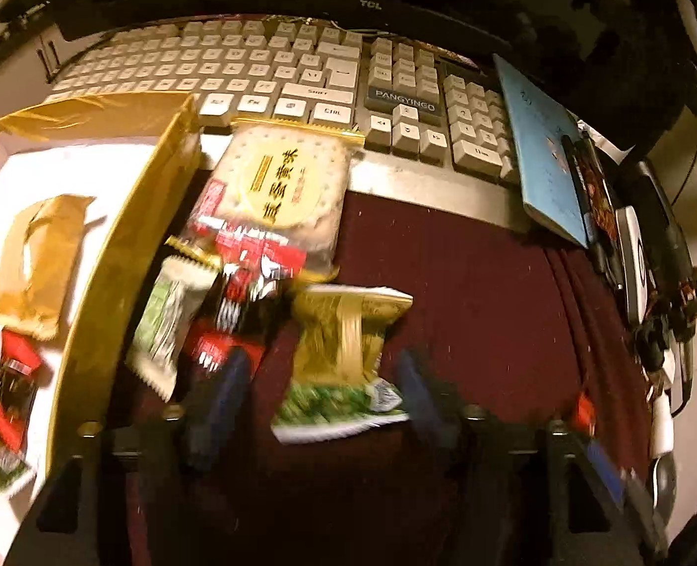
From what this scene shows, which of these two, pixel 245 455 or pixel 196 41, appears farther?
pixel 196 41

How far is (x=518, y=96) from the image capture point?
0.631 ft

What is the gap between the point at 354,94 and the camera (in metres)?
0.176

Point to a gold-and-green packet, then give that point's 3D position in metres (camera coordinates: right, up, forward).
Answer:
(343, 359), at (-0.002, -0.029, 0.113)

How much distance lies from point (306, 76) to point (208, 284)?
0.510ft

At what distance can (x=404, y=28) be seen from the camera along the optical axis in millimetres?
198

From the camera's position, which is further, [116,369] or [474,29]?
[474,29]

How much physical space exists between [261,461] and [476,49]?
13.41 inches

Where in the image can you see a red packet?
(16, 379)

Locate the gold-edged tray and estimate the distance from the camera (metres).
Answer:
(105, 265), 0.085 metres

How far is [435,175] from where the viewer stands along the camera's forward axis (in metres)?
0.186

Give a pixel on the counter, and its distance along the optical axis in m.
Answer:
(477,295), 0.159 m

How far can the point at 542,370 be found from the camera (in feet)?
0.484

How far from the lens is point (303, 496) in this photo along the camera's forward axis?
103 mm

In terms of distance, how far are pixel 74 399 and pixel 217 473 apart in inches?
2.53

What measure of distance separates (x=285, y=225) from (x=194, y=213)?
0.043m

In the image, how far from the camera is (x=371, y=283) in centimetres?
14.8

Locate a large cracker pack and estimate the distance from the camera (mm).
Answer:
(284,186), 137 mm

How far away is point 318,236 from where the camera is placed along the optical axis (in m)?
0.130

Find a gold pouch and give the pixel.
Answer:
[38,265]

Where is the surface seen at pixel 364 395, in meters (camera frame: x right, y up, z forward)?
(0.007, -0.043, 0.113)

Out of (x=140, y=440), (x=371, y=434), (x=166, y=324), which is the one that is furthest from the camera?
(x=371, y=434)

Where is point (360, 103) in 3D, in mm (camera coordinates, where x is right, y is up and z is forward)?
(10, 120, 181)
